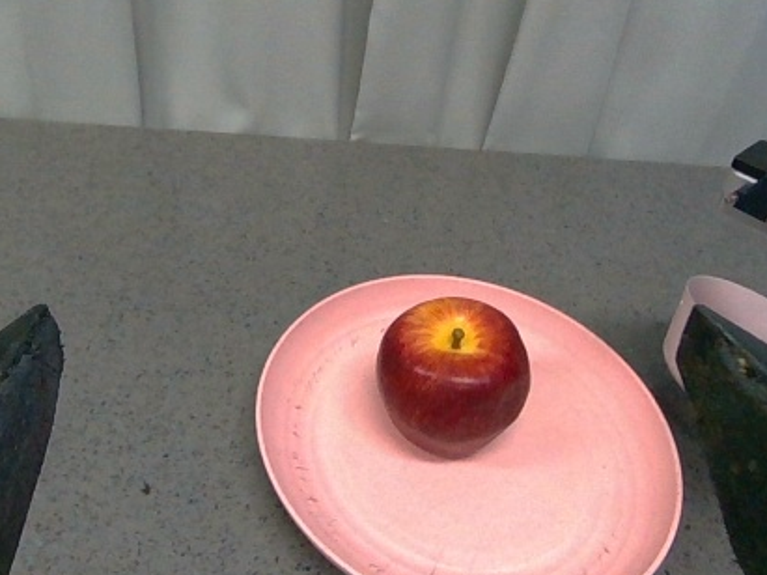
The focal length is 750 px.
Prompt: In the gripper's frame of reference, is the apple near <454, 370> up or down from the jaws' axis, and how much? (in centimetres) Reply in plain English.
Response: The gripper's vertical error to the apple near <454, 370>, expressed in its own frame, is 19.6 cm down.

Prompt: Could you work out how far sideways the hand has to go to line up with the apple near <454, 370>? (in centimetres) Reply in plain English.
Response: Relative to the jaws, the side-to-side position of the apple near <454, 370> is 7.0 cm to the right.

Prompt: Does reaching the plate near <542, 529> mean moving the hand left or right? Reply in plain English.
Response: Horizontally, the plate near <542, 529> is offset from the gripper to the right.

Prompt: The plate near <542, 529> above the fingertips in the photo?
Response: No.

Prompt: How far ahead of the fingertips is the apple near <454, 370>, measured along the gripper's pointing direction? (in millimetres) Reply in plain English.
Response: The gripper's remaining advance to be level with the apple near <454, 370> is 199 mm.

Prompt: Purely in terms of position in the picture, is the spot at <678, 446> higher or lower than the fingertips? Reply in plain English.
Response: The spot at <678, 446> is lower in the picture.

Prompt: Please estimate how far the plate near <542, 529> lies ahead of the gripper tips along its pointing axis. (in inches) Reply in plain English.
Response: Looking down the gripper's axis, the fingertips are behind the plate near <542, 529> by 6.3 in.

